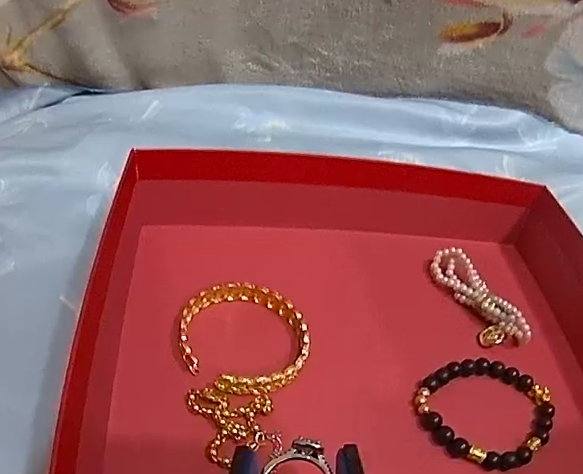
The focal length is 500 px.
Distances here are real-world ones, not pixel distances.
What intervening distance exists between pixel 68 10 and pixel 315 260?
282 millimetres

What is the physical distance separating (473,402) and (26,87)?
0.410 m

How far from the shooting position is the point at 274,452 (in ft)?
0.571

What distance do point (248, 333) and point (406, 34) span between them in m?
0.265

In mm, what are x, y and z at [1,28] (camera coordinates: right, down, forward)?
(-240, -188, 340)

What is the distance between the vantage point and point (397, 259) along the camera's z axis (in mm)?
274

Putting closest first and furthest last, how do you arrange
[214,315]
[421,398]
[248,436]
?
[248,436]
[421,398]
[214,315]

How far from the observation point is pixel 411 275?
0.265m

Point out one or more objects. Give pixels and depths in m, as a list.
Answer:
- tray (165, 194): 0.260 m

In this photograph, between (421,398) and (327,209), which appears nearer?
(421,398)

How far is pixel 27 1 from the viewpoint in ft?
1.065

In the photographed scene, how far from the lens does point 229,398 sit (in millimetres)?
188

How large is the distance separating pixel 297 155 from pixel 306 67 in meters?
0.157

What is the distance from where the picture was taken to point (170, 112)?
0.349 metres

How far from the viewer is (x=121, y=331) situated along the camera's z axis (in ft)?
0.691

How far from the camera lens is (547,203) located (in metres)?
0.273

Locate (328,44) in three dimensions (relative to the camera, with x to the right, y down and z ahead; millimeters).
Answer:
(28, -152, 366)

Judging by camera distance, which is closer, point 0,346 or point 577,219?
point 0,346
